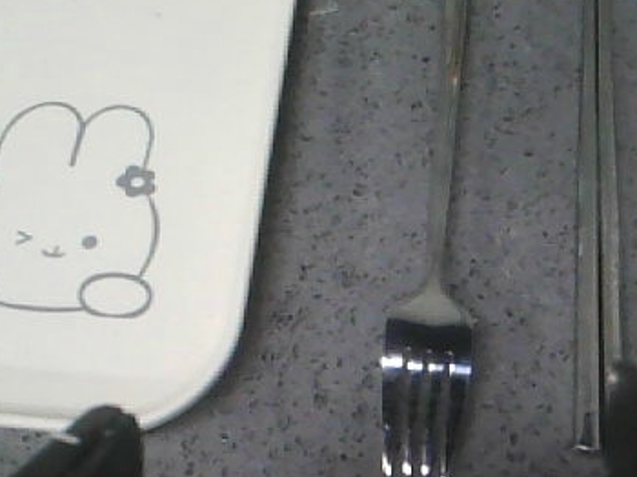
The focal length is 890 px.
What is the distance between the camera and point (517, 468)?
0.24m

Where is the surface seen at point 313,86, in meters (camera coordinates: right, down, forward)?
(-0.001, -0.050, 0.292)

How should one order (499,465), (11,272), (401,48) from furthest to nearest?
(401,48), (11,272), (499,465)

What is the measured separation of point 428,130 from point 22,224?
12.7cm

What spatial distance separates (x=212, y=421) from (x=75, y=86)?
121mm

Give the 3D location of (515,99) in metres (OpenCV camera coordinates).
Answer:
(0.064, -0.045, 0.287)

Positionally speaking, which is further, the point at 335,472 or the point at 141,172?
the point at 141,172

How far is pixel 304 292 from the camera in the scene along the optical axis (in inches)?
10.26

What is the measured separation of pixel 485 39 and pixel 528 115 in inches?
1.30

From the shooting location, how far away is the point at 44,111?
0.29 meters

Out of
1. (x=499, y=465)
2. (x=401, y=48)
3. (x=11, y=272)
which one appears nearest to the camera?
(x=499, y=465)

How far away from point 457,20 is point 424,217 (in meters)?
0.07

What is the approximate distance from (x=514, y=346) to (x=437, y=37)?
0.362ft

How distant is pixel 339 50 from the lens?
11.74 inches

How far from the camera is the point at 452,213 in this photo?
0.27m

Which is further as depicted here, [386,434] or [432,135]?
[432,135]

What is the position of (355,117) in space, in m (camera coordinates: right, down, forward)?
(0.012, -0.039, 0.286)

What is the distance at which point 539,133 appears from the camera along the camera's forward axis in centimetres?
28.1

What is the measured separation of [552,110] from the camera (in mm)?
284

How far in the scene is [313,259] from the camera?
0.27m

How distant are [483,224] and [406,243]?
24 millimetres

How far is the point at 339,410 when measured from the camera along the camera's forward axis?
0.24m
